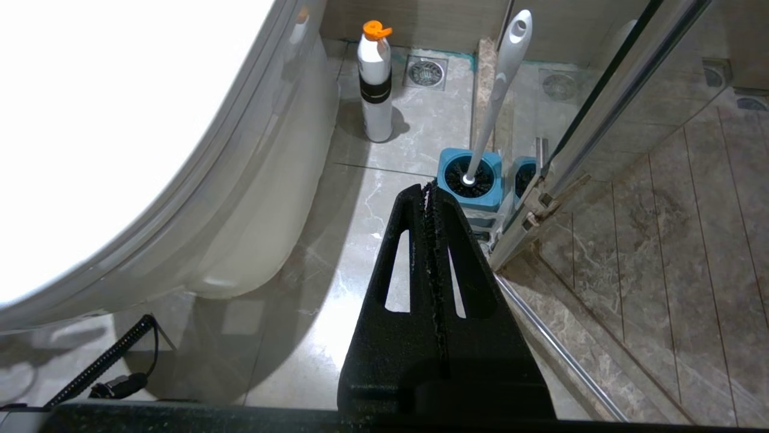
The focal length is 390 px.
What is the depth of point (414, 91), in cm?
88.2
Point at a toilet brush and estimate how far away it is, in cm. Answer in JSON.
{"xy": [468, 169], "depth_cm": 59.0}
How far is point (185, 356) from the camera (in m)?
0.668
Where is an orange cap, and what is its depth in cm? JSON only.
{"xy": [375, 32], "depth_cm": 59.3}
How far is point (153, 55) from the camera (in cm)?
36.4
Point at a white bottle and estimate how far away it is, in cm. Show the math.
Pixel: (375, 70)
Opposite edges: (360, 81), (391, 81)
Span in pixels = 391 − 360 = 31 px
True span ≈ 5.5 cm
Distance = focal length × true span ÷ span in pixels = 390 × 5.5 ÷ 31 = 69.2 cm
